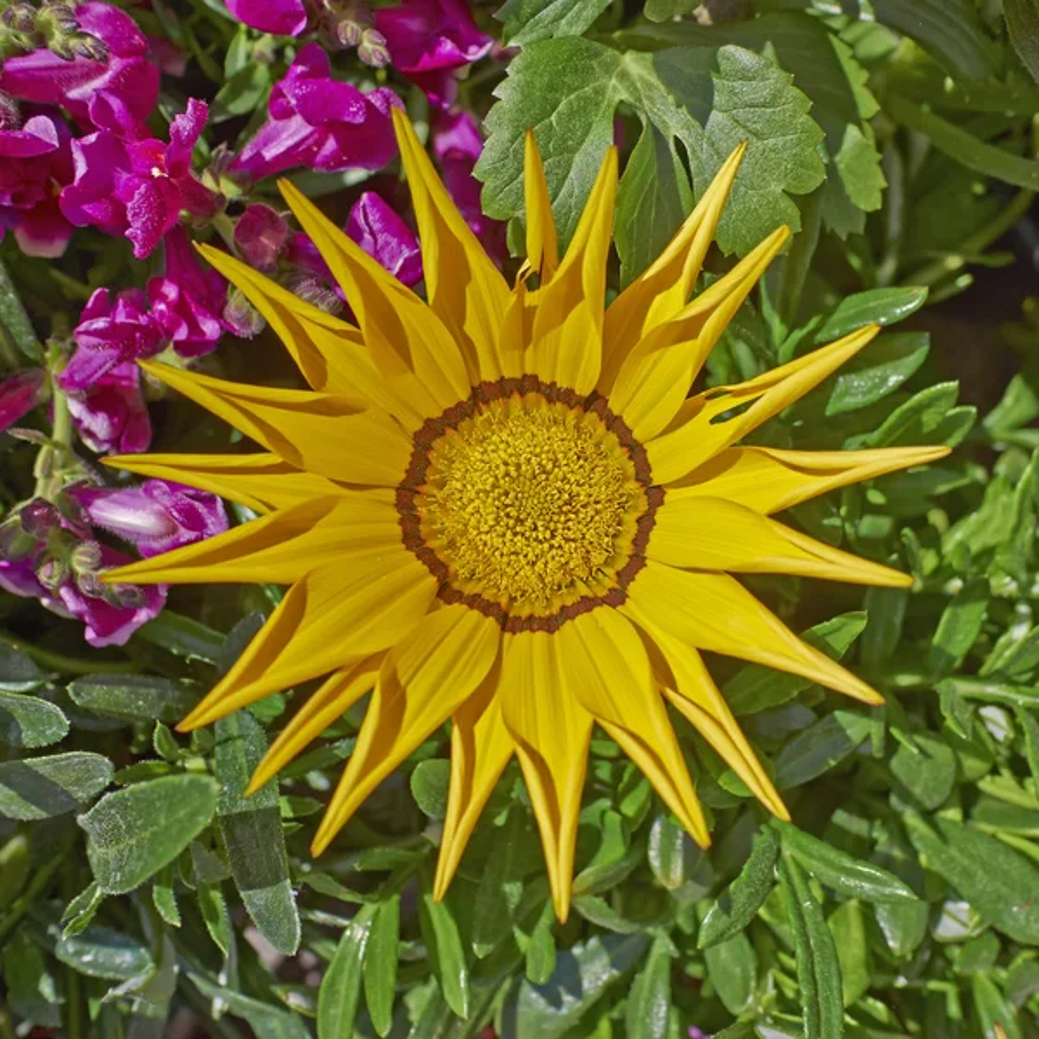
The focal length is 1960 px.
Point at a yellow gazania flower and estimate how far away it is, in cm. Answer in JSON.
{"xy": [511, 513], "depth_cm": 21.7}
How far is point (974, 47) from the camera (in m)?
0.23
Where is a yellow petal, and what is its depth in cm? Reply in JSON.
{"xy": [277, 544], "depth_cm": 19.8}
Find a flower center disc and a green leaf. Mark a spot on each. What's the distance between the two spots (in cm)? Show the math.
Flower center disc: pixel (529, 503), depth ~ 21.7 cm
Green leaf: pixel (674, 108), depth ~ 22.5 cm
Offset across the image ~ 4.8 cm
Depth offset = 22.5 - 21.7 = 0.8 cm
Straight-line distance = sqrt(offset across the image**2 + depth offset**2) = sqrt(4.8**2 + 0.8**2) = 4.9 cm
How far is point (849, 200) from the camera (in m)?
0.24
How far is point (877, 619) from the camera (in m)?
0.24
